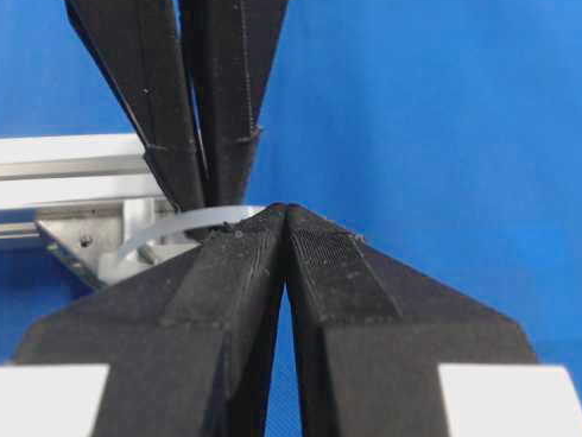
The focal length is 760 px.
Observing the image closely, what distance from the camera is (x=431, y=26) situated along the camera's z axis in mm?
374

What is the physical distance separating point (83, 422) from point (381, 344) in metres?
0.028

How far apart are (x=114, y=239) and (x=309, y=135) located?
10.4 cm

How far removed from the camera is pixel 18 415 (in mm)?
64

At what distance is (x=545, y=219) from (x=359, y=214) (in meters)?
0.079

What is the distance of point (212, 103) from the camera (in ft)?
0.660

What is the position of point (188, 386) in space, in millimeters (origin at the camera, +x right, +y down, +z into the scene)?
(-9, 15, 68)

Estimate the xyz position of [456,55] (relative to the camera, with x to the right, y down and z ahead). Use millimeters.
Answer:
(80, -79, 364)

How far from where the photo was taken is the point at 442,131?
0.337 metres

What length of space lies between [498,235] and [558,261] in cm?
2.6

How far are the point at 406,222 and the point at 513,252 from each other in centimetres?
4.4

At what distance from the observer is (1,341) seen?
0.874ft

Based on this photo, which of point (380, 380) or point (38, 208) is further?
point (38, 208)

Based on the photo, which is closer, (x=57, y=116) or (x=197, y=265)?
(x=197, y=265)

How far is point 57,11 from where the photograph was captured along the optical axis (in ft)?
1.166

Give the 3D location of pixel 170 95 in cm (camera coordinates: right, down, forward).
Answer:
(-3.1, -3.2, 19.5)

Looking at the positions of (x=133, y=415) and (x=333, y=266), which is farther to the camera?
(x=333, y=266)

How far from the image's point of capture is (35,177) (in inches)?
10.77

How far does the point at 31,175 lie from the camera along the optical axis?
0.273m

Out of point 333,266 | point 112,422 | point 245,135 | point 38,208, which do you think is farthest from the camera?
point 38,208

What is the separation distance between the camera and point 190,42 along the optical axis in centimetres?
20.8

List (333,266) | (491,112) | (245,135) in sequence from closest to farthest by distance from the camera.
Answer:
(333,266) → (245,135) → (491,112)

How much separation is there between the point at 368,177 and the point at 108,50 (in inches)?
6.14
